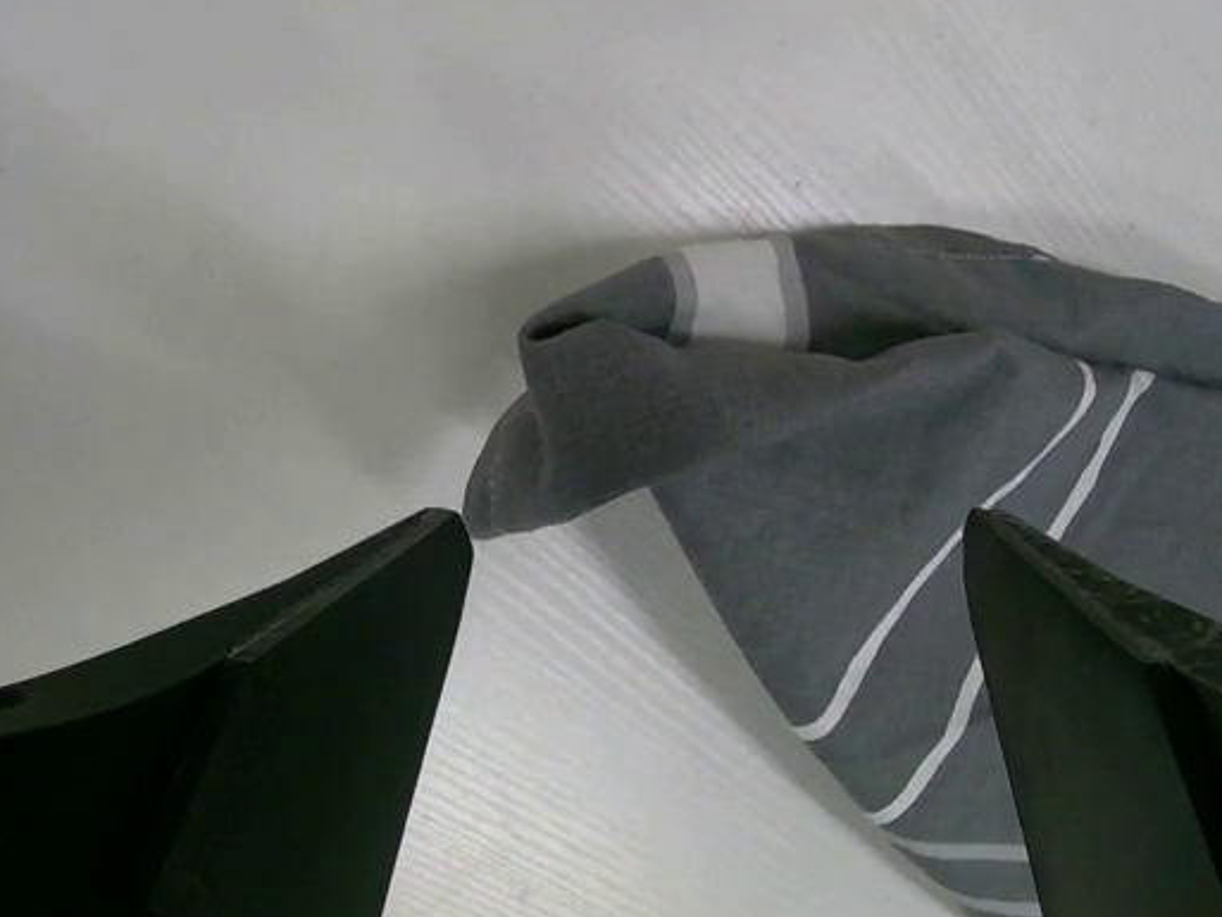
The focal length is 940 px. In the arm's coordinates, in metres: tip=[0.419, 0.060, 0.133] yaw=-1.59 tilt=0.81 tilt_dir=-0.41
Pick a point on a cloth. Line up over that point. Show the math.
Cloth: pixel (820, 394)
Where the gripper would land: (641, 477)
Gap right in the picture ≈ 0.042 m
Gap up in the picture ≈ 0.014 m
Picture right, in the arm's axes = (cos(yaw), sin(yaw)) = (cos(-1.59), sin(-1.59)) = (-0.019, -1.000)
Picture up, in the arm's axes = (-sin(yaw), cos(yaw)) = (1.000, -0.019)
Move = gap right · picture right + gap up · picture up = 0.042 · (-0.019, -1.000) + 0.014 · (1.000, -0.019) = (0.013, -0.042) m
Goal = tip + move = (0.419, 0.060) + (0.013, -0.042) = (0.432, 0.018) m
Distance to move = √(0.013² + (-0.042)²) = 0.044 m
Lined up before moving (within 0.02 m)? 0.044 ≥ 0.02, so no
